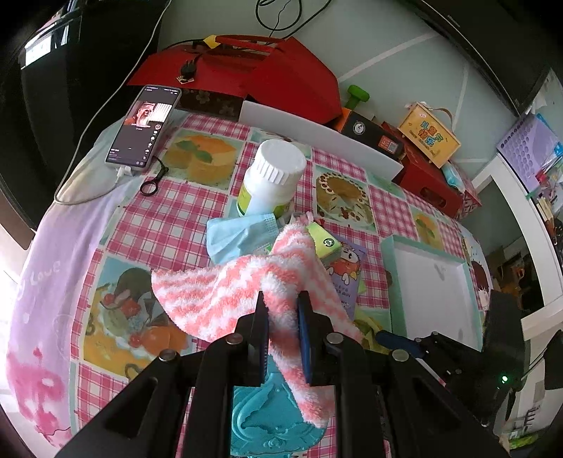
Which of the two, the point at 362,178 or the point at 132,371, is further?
the point at 362,178

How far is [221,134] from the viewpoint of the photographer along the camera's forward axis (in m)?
0.330

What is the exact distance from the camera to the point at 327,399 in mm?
84

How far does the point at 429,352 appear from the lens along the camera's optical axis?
0.159m

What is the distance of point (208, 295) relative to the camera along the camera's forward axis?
4.94 inches

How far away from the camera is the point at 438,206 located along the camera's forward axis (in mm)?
583

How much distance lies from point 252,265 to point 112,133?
14.46 inches

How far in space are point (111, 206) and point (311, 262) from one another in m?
0.248

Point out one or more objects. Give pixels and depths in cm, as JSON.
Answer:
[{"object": "white tray", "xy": [432, 282], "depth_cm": 33.4}, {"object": "striped towel", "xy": [225, 292], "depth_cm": 12.0}]

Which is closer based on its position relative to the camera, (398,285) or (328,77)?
(398,285)

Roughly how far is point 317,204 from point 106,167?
332mm

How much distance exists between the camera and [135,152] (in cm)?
23.9

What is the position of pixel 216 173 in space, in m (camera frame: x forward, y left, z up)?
(0.289, 0.092, 0.099)

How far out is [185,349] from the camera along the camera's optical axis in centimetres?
17.4

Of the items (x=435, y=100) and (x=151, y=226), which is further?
(x=435, y=100)

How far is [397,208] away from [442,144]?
38.6 centimetres

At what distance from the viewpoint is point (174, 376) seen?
5.6 cm

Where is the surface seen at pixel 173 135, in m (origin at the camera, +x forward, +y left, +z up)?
(0.295, 0.177, 0.177)
